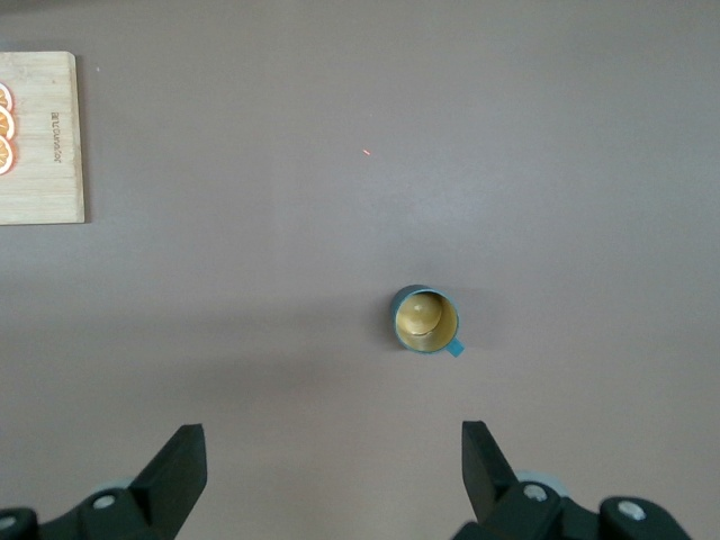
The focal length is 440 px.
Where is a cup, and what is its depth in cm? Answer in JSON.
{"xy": [425, 320], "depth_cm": 63.0}
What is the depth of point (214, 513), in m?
0.658
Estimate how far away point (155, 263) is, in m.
0.633
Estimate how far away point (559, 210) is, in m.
0.620
